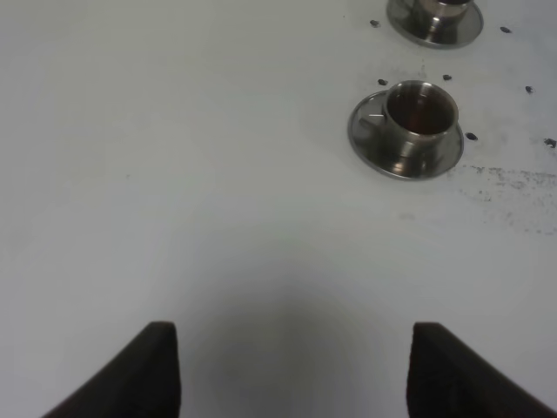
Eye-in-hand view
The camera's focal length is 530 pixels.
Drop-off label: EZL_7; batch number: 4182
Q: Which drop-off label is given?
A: The drop-off label is EZL_7.
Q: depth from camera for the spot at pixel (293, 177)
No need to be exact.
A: 17 inches
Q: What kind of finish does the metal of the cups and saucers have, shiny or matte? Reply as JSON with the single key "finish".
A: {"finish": "shiny"}
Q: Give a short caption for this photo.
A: Metal cups on a pale surface
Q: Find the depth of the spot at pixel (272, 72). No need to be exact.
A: 19 inches
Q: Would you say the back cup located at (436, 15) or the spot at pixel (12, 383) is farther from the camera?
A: the back cup located at (436, 15)
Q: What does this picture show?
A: Two metal cups on saucers sit on a pale surface with small dark bits scattered around them, and the dark tips of a gripper show at the bottom edge.
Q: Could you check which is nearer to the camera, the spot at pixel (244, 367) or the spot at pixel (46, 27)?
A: the spot at pixel (244, 367)
